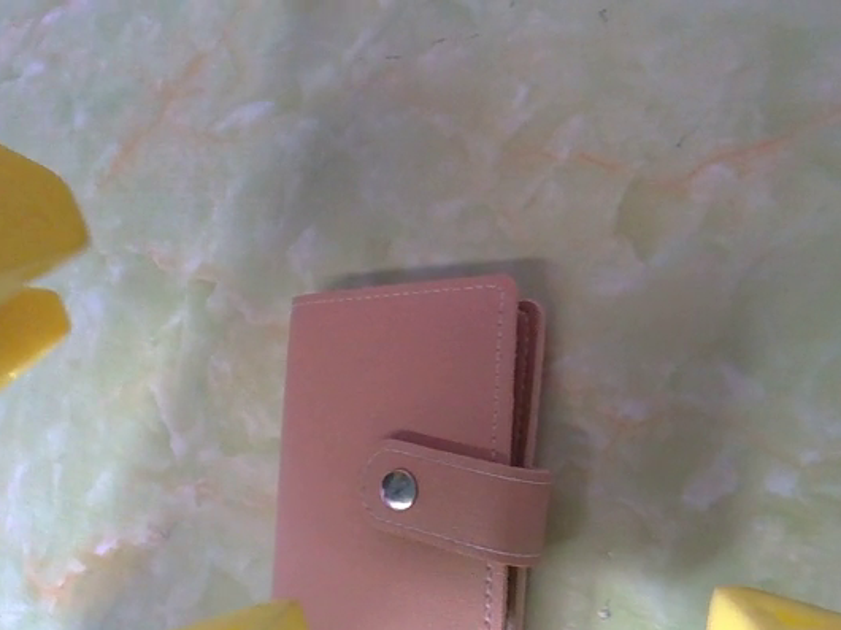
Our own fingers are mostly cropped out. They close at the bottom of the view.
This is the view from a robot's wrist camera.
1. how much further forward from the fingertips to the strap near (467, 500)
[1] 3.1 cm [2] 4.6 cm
[2]
